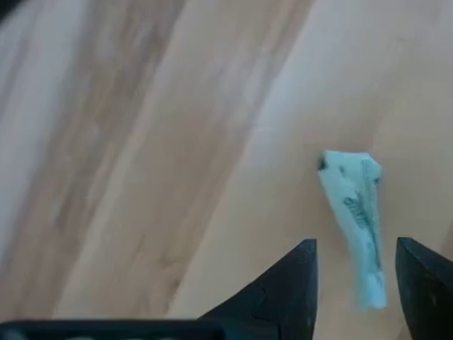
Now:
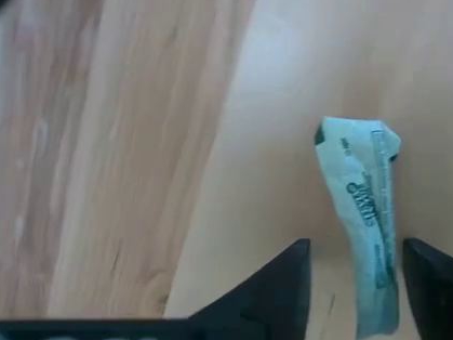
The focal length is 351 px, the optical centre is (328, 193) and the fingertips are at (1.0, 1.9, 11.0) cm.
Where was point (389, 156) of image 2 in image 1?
[373, 178]
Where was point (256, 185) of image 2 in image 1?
[266, 195]
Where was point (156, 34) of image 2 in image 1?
[206, 70]
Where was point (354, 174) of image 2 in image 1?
[348, 191]
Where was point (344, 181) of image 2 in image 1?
[341, 196]
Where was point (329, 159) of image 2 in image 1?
[329, 180]
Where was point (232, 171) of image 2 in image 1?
[249, 183]
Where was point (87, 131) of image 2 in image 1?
[133, 140]
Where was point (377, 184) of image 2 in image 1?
[366, 198]
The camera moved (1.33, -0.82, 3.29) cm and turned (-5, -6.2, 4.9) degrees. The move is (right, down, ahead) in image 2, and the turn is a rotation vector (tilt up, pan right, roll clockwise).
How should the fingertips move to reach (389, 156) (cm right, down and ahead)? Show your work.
Match in image 1: (373, 178)
Lens distortion: small
With the camera's turn undone = (373, 178) rotated by (5, 6.2, -4.9) degrees = (410, 141)
Disparity in x = 410 - 389 = 21 px
Pixels from centre = 410 - 328 = 82 px
Depth = (focal length · move right - pixels from centre · move ahead) / disparity = (351 · 1.33 - 82 · 3.29) / 21 = (466.83 - 269.78) / 21 = 197.05 / 21 = 9.4 cm
Right of the camera = (x - centre x) · depth / focal length = (389 - 328) · 9.4 / 351 = 1.6 cm
Down from the camera = (y - centre y) · depth / focal length = (156 - 193) · 9.4 / 351 = -1.0 cm
From the fingertips = (right, down, depth) - fingertips = (1.6, -1.0, 9.4) - (1.0, 1.9, 11.0) = (0.6, -2.9, -1.6) cm
If I closed now, would that point be between the fingertips? no
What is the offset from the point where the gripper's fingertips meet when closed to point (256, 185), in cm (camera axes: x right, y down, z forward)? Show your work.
Match in image 1: (266, 195)
Lens distortion: small
With the camera's turn undone = (266, 195) rotated by (5, 6.2, -4.9) degrees = (304, 168)
Disparity in x = 304 - 256 = 48 px
Pixels from centre = 304 - 328 = -24 px
Depth = (focal length · move right - pixels from centre · move ahead) / disparity = (351 · 1.33 - (-24) · 3.29) / 48 = (466.83 - (-78.96)) / 48 = 545.79 / 48 = 11.4 cm
Right of the camera = (x - centre x) · depth / focal length = (256 - 328) · 11.4 / 351 = -2.3 cm
Down from the camera = (y - centre y) · depth / focal length = (185 - 193) · 11.4 / 351 = -0.3 cm
From the fingertips = (right, down, depth) - fingertips = (-2.3, -0.3, 11.4) - (1.0, 1.9, 11.0) = (-3.3, -2.2, 0.4) cm
If I closed now, would that point be between the fingertips? no
